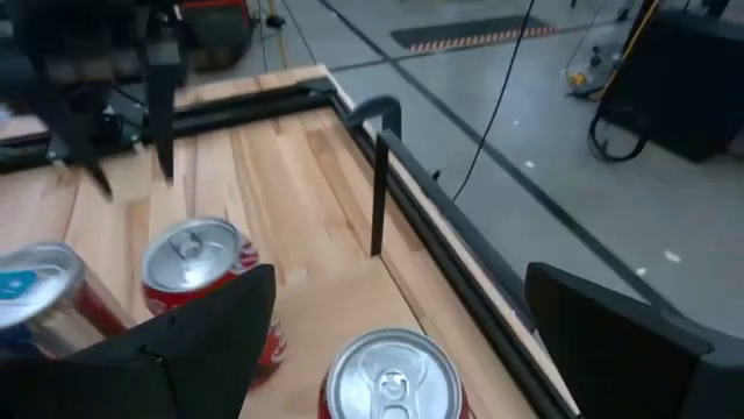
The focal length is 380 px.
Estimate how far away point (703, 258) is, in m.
1.48
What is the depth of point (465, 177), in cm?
184.4
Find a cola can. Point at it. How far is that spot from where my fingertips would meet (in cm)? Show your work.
Where the fingertips would meet: pixel (404, 277), depth ~ 10.9 cm
Cola can: pixel (391, 378), depth ~ 15.6 cm
Ahead = object depth - fingertip depth = 15.6 - 10.9 = 4.7 cm
Right of the fingertips ~ -0.1 cm
Down from the fingertips ~ 5.0 cm
Straight-line distance = sqrt(ahead**2 + right**2 + down**2) = sqrt(4.7**2 + (-0.1)**2 + 5.0**2) = 6.9 cm
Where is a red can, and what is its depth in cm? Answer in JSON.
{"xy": [200, 255], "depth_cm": 20.9}
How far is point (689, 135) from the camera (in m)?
1.89
